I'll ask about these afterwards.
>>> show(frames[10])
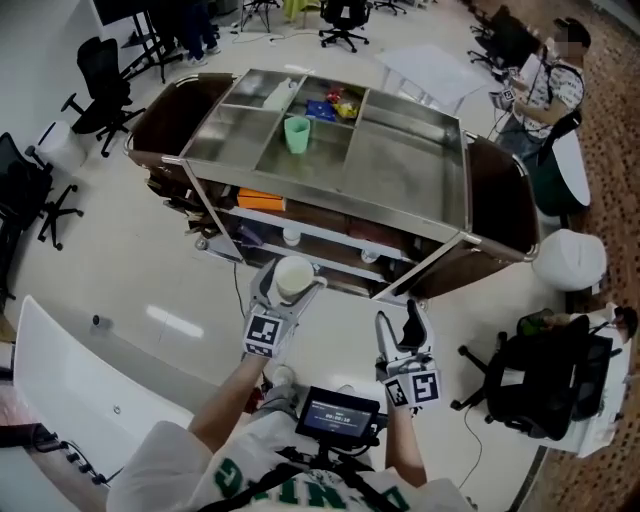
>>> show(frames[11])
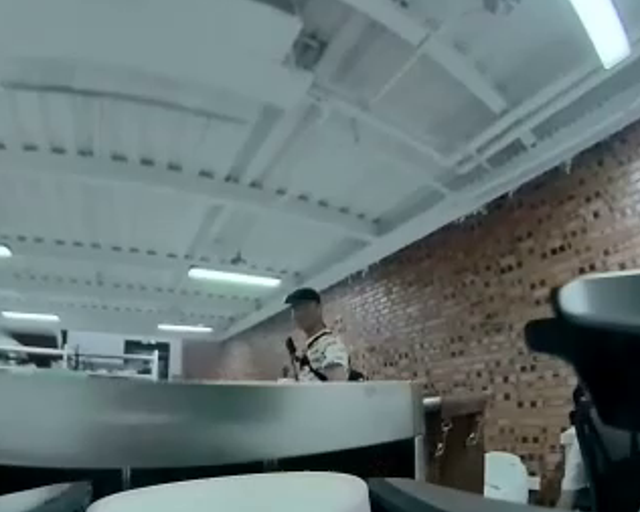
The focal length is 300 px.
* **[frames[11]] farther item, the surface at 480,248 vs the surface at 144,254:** the surface at 144,254
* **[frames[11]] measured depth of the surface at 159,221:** 311 cm
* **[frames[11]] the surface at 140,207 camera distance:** 282 cm
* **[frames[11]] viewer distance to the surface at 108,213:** 279 cm
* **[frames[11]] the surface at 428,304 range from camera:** 297 cm
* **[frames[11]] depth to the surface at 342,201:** 330 cm
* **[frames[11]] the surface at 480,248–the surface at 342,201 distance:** 138 cm
